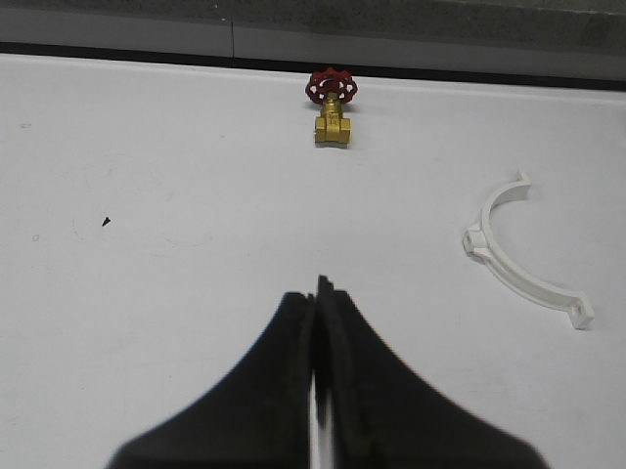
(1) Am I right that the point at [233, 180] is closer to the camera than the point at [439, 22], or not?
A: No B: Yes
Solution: B
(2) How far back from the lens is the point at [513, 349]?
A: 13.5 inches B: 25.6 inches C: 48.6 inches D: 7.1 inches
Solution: A
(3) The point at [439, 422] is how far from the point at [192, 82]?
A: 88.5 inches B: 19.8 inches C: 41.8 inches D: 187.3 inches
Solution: B
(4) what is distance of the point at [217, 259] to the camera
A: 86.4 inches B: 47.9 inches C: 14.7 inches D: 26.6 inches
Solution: C
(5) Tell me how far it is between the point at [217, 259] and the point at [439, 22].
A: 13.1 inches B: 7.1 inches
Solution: A
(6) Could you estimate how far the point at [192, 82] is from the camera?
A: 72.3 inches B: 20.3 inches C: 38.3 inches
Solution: B
